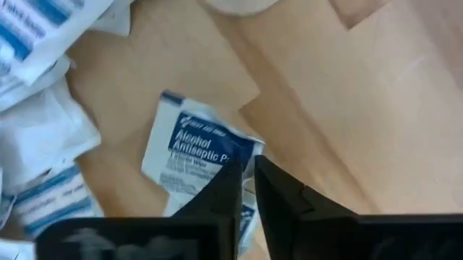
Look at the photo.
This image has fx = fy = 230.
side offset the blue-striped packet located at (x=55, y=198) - left: 9.5 centimeters
